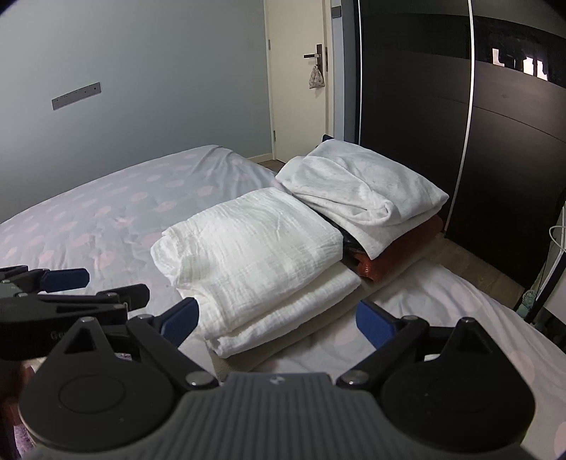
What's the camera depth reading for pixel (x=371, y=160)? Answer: I'd say 19.8 inches.
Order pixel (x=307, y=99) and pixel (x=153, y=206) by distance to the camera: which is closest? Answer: Pixel (x=153, y=206), I think.
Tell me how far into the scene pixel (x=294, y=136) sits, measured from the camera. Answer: I'd say 87.4 inches.
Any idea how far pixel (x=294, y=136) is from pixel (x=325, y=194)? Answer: Estimated: 76.9 inches.
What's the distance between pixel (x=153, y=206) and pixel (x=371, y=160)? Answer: Roughly 27.2 inches.
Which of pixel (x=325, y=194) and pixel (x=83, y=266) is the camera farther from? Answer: pixel (x=83, y=266)
